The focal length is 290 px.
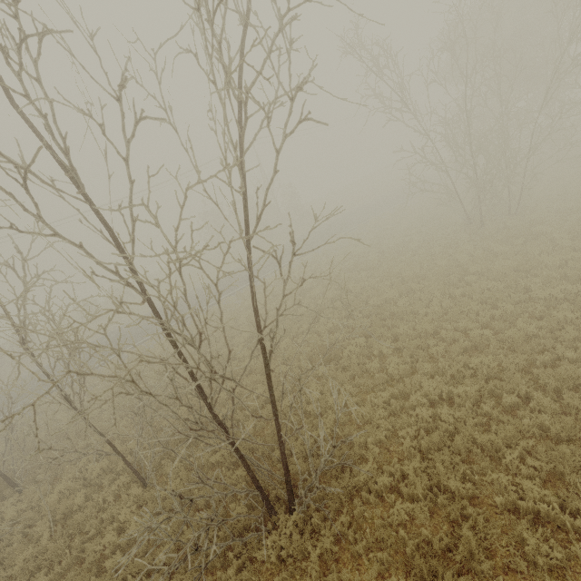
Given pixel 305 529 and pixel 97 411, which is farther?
pixel 97 411

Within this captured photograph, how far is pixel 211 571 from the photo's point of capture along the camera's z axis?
6508 mm

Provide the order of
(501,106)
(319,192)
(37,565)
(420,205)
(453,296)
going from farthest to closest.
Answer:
(319,192), (420,205), (501,106), (453,296), (37,565)

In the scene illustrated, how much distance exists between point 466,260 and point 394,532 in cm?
1312

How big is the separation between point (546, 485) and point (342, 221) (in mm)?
28787

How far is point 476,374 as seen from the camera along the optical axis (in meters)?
8.42

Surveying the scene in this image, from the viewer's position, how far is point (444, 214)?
71.6 feet

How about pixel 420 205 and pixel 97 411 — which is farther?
pixel 420 205

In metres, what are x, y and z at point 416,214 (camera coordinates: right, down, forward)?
(10.46, -6.30, 24.16)

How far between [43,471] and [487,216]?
2557 cm

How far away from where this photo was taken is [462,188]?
1037 inches

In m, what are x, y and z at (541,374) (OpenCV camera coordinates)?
(6.68, 2.23, 7.73)

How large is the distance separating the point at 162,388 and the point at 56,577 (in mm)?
7291

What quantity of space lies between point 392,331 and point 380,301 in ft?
9.40

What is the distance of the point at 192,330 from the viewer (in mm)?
19516

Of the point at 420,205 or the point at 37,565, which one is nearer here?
the point at 37,565

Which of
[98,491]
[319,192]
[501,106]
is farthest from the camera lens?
[319,192]

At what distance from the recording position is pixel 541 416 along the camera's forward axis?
667 cm

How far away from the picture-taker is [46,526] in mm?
8883

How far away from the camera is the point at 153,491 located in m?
8.73

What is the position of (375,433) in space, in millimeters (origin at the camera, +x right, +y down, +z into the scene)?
(2291, 3859, 7840)

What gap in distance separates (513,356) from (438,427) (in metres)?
3.25

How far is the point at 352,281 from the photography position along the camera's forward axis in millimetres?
16672
